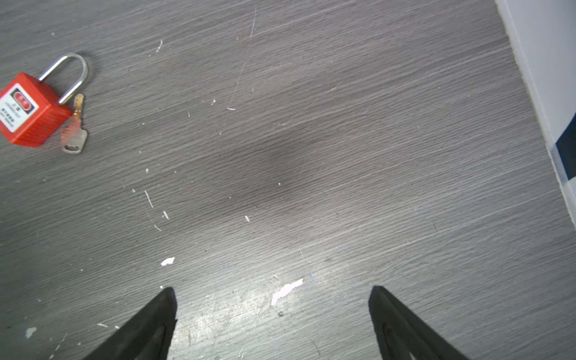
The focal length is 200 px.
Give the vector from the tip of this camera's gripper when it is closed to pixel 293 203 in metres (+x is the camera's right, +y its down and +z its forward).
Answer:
(0.018, -0.031, 0.096)

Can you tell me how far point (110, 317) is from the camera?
18.5cm

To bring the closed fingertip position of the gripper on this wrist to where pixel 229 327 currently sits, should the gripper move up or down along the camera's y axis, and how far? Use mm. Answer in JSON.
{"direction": "down", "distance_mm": 75}

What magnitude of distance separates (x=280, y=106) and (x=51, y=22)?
232 mm

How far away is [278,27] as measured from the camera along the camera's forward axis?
196mm

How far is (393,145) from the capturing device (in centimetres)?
19.4

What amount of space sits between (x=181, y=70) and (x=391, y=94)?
0.204m

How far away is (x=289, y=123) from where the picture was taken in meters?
0.193

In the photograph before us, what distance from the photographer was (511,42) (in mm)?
199

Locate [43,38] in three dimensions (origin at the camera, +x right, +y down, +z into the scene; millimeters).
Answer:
(-222, -130, 192)

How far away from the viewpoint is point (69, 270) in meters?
0.186

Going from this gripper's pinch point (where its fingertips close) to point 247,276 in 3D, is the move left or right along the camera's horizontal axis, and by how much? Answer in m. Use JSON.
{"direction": "left", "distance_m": 0.025}

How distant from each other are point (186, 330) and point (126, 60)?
245mm

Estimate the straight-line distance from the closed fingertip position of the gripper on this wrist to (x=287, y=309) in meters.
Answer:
0.111

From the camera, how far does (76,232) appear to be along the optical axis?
187 mm

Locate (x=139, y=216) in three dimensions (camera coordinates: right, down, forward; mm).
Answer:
(-126, 30, 188)

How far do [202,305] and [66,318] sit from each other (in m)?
0.125

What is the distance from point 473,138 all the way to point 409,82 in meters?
0.080

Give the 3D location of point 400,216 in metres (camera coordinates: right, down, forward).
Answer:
(0.118, 0.031, 0.191)

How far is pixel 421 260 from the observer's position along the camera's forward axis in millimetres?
190

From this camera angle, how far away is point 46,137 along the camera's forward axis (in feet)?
0.612

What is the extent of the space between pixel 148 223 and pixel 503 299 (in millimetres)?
339
